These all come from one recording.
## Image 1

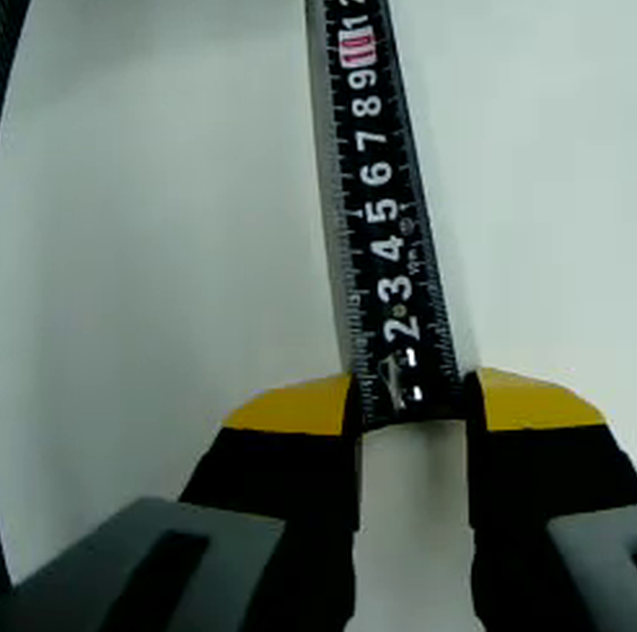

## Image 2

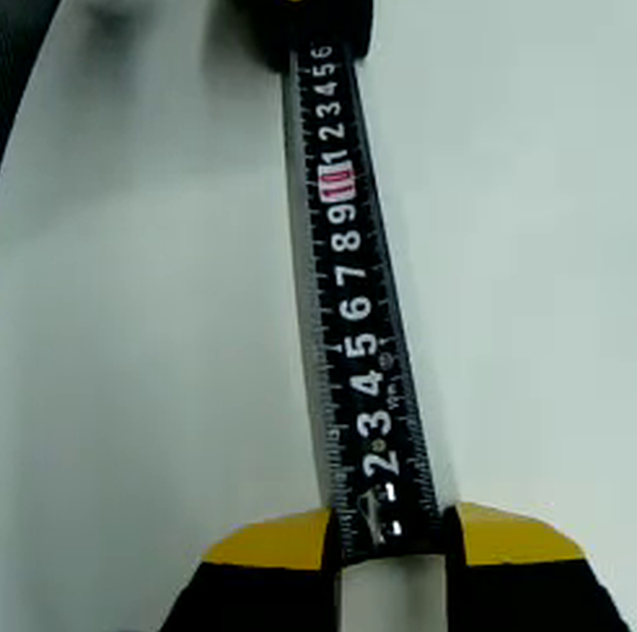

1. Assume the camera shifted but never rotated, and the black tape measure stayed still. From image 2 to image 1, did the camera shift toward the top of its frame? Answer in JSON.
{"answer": "no"}
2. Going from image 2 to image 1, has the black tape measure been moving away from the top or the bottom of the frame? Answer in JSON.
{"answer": "the bottom"}
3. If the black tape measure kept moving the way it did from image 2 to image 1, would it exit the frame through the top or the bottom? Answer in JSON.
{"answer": "the top"}
